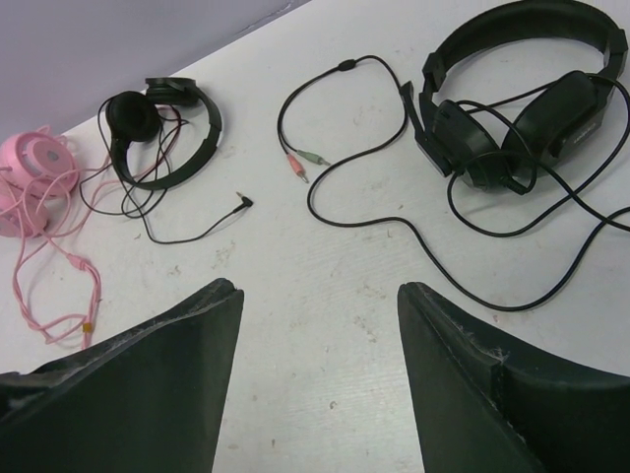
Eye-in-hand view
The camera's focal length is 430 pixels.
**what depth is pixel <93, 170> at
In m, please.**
Looks like 0.667 m.

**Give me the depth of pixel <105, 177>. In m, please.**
0.643 m from the camera.

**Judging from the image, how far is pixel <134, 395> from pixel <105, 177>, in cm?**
Roughly 65.0 cm in a straight line.

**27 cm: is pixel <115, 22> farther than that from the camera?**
Yes

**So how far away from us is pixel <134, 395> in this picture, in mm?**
Roughly 69 mm from the viewpoint.

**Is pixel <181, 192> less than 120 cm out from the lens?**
Yes

